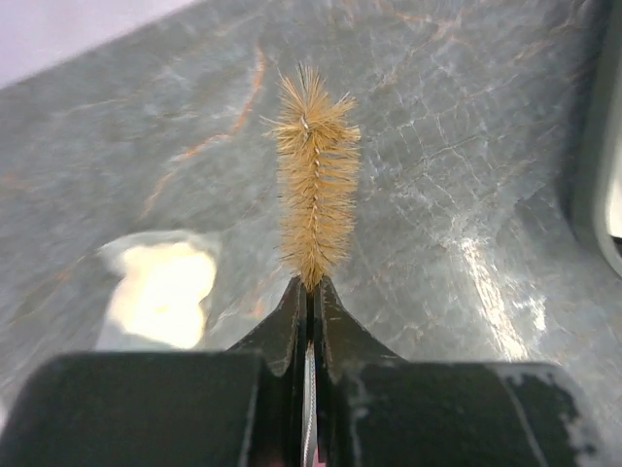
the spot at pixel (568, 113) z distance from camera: 306 mm
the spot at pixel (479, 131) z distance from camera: 312 mm
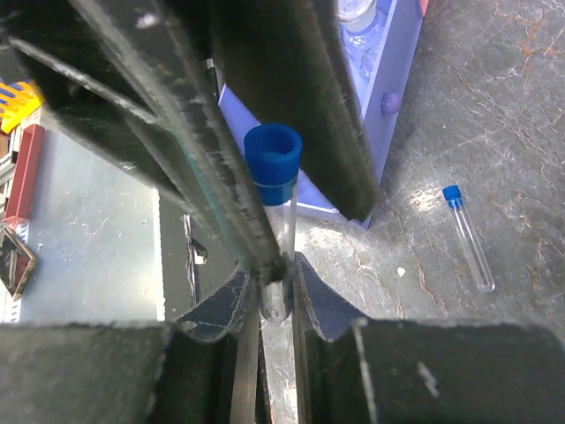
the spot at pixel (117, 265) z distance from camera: 492 mm
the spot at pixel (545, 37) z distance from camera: 286 mm
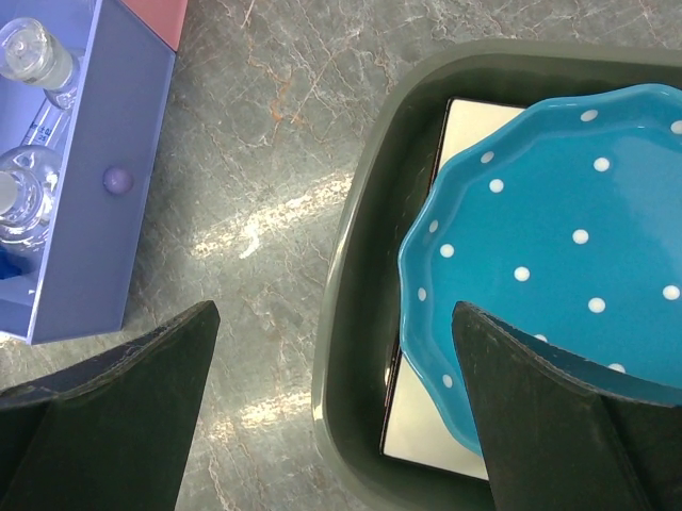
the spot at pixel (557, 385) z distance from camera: 79 mm
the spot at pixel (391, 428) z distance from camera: 235 mm
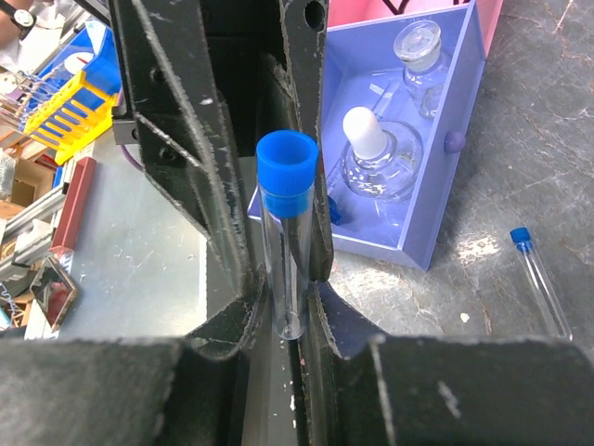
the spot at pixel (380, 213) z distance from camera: 362 mm
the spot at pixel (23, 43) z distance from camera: 1172 mm
